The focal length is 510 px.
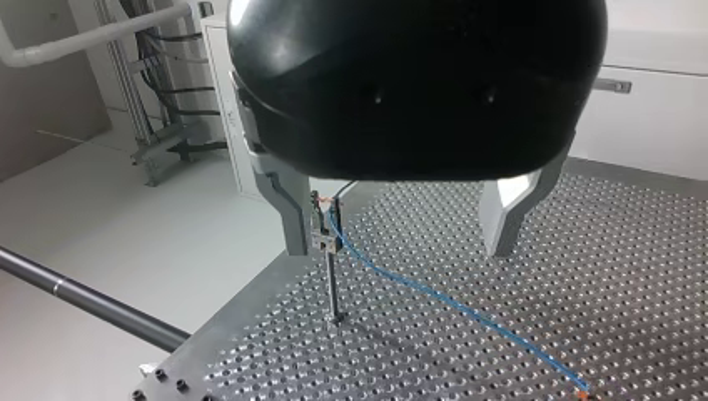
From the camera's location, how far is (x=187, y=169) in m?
2.42

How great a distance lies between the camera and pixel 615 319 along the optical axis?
57.3 centimetres

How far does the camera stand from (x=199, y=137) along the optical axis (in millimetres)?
2411

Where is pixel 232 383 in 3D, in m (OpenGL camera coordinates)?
(-0.128, -0.176, -0.521)

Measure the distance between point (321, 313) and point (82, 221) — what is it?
1.86 metres

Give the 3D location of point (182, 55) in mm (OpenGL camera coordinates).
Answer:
(-751, 665, -2179)

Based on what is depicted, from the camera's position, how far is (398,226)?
74.2cm

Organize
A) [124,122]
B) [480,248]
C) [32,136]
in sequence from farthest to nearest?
[124,122] → [32,136] → [480,248]

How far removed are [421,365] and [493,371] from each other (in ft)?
0.24

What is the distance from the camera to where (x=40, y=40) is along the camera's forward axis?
235.5cm

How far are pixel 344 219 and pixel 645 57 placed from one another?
0.90 metres

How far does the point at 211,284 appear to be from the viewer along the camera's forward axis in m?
1.74

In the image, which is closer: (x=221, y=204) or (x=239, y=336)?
(x=239, y=336)

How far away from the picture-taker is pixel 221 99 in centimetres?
194.7

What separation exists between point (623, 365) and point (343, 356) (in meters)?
0.29

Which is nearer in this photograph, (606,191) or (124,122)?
(606,191)

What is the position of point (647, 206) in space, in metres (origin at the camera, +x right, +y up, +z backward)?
(0.428, 0.008, -0.757)

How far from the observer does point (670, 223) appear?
719 mm

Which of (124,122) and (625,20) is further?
(124,122)

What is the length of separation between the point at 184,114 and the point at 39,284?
5.675 feet

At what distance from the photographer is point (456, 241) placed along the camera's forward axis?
70.5 centimetres

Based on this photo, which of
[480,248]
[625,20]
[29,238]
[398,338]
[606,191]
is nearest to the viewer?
[398,338]

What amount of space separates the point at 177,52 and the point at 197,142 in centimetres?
43.0
